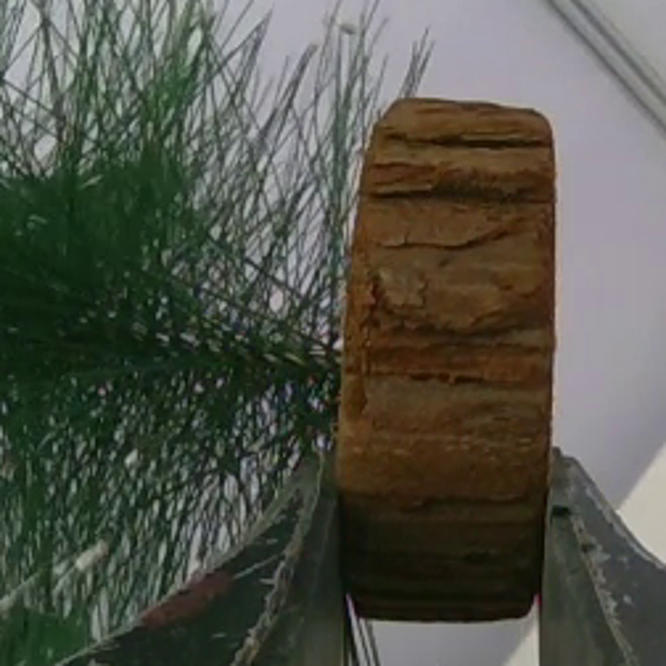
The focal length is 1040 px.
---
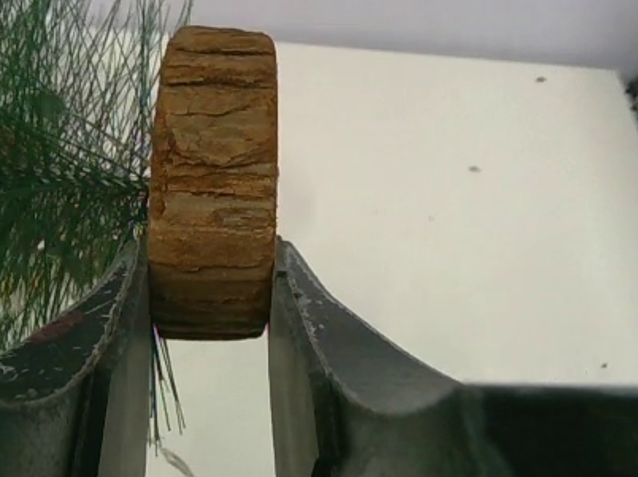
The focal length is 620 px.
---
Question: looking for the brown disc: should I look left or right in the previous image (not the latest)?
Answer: right

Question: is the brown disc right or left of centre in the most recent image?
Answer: left

